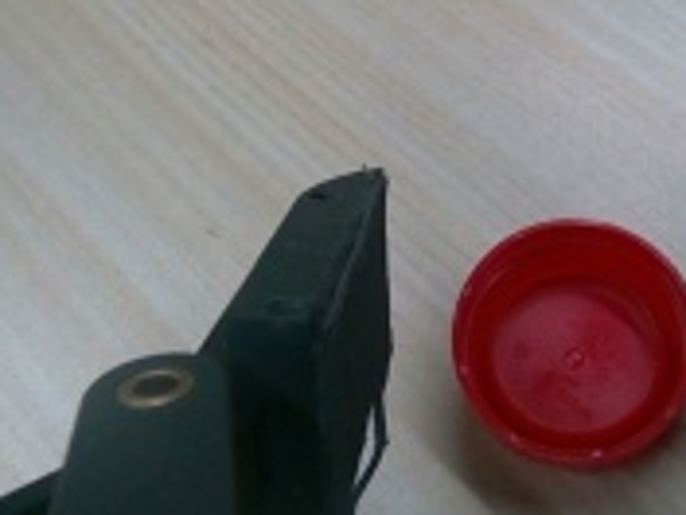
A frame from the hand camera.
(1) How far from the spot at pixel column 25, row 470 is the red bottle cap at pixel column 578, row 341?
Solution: 8.1 cm
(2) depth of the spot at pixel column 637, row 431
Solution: 10.8 cm
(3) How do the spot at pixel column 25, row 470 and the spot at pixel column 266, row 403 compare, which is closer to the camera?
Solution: The spot at pixel column 266, row 403
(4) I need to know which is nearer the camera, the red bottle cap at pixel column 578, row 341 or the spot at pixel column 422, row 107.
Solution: The red bottle cap at pixel column 578, row 341
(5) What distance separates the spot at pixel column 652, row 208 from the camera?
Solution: 12.6 cm
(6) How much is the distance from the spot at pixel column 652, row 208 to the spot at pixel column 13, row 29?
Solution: 12.3 cm
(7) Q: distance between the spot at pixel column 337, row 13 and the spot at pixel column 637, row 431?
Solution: 9.1 cm
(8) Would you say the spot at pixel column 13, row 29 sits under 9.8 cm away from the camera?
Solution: No
